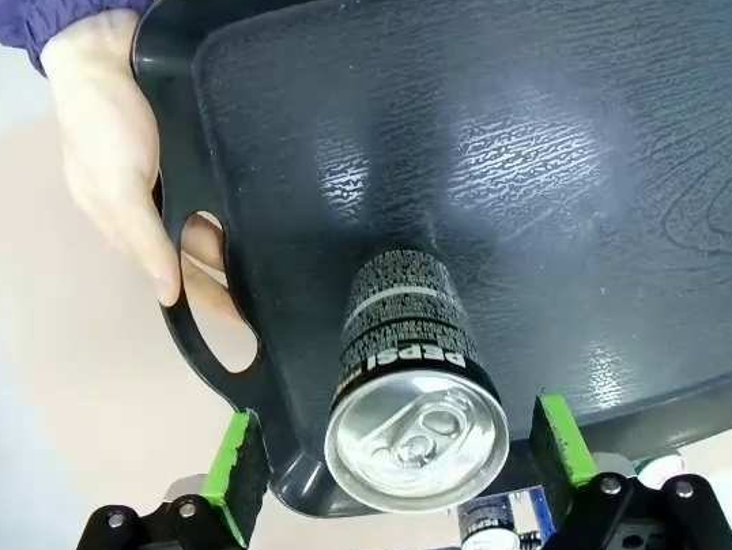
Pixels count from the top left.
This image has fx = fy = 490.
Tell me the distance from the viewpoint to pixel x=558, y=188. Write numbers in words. twenty-four centimetres
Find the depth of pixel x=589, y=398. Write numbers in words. twenty-nine centimetres
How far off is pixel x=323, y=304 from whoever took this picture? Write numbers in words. twenty-eight centimetres
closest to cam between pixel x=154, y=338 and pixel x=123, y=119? pixel x=123, y=119
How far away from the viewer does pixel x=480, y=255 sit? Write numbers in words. twenty-six centimetres
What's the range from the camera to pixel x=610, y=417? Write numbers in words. twenty-nine centimetres
